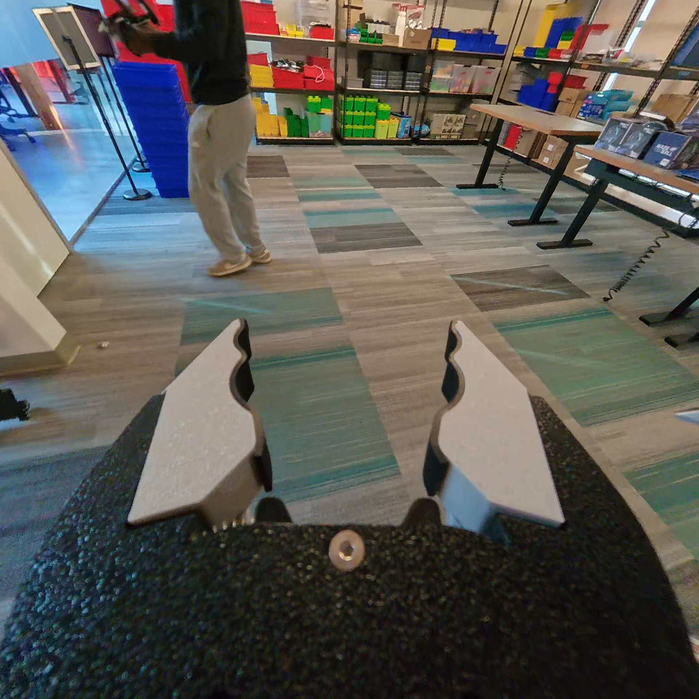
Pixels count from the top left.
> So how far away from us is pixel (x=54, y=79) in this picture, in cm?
451.3 cm
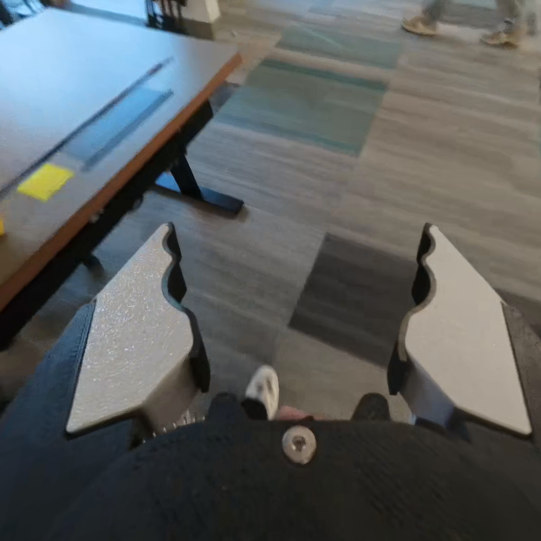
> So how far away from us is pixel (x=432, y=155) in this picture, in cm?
143.1 cm
